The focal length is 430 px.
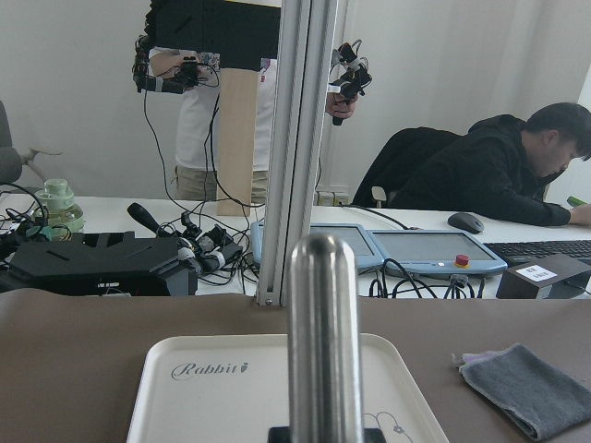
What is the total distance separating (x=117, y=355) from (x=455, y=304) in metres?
0.509

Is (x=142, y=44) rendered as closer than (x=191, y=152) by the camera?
Yes

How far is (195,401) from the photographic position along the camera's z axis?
0.453 meters

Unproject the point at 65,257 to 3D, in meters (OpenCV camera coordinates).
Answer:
(-0.363, 0.054, 0.676)

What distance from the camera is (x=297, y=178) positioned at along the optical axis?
56.4 cm

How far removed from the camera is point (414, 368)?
0.541 metres

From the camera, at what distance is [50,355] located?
19.56 inches

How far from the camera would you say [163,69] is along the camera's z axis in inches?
50.74

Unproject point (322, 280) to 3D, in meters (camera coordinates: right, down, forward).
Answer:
(0.006, 0.013, 0.102)

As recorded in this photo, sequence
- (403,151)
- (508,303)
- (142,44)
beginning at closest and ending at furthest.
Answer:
(508,303), (142,44), (403,151)

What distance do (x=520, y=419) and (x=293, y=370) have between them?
474 millimetres

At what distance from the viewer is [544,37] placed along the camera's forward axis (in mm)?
2159

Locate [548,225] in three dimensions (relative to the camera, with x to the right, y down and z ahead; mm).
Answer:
(851, 6, 1443)

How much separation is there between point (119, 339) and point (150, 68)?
3.202 feet

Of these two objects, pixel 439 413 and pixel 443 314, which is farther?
pixel 443 314

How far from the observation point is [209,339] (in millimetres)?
539

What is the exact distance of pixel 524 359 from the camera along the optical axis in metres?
0.563

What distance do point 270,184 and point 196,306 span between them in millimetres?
208

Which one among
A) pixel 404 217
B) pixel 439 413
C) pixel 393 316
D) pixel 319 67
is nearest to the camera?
pixel 439 413

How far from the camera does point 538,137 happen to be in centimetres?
164.6

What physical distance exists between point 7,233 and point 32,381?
0.445 metres

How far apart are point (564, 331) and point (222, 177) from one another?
878 mm

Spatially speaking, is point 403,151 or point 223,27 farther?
point 403,151
